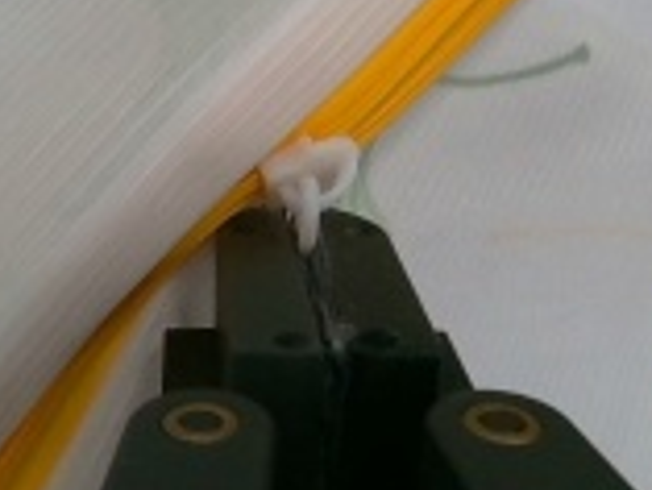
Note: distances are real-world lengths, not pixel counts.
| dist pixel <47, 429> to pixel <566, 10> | 0.13 meters. |
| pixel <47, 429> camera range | 0.10 meters. |
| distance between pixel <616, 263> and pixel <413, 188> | 0.05 meters. |
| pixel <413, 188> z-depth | 0.16 meters. |
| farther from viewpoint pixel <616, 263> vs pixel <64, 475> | Pixel <616, 263>. |
